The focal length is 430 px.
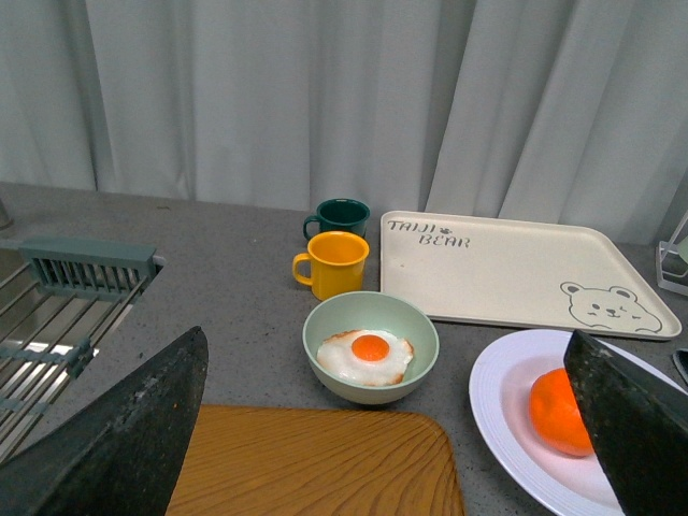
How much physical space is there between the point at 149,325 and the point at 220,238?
21.0 centimetres

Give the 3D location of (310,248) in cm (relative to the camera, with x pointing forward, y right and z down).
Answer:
(53.1, -4.1, -1.9)

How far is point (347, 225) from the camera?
58.1 cm

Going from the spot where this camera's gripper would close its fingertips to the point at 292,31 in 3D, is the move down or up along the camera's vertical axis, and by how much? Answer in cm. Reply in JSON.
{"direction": "up", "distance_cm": 34.9}

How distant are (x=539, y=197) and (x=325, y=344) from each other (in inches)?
18.29

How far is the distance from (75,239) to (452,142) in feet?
1.927

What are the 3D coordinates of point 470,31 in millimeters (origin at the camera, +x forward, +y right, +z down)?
(572, 171, -312)

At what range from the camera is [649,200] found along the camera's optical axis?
0.682 m

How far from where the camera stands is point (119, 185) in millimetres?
777

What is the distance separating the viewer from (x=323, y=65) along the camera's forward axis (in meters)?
0.638

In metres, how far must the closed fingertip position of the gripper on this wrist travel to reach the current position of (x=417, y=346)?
0.366

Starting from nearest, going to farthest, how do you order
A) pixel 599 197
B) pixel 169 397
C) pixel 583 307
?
pixel 169 397
pixel 583 307
pixel 599 197

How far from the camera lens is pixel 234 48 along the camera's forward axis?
2.060 feet

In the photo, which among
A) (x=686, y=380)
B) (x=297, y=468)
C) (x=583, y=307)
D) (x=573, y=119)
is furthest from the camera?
(x=573, y=119)

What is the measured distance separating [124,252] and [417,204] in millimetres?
468

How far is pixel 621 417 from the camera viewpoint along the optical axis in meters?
0.081

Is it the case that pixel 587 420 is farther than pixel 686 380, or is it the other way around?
pixel 686 380

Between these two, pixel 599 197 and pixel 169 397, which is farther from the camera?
pixel 599 197

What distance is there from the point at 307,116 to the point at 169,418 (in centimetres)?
64.5

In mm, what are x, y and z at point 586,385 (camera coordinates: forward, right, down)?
(92, 52, 26)

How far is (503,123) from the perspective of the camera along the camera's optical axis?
0.653 metres

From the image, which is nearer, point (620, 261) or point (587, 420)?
point (587, 420)

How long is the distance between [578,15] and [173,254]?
25.15 inches

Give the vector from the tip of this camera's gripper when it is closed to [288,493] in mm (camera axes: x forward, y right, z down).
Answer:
(229, -53, 160)

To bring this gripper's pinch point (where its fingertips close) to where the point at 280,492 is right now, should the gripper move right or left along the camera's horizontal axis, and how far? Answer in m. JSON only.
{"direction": "left", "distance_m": 0.059}

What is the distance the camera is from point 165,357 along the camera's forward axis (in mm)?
85

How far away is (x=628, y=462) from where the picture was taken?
80mm
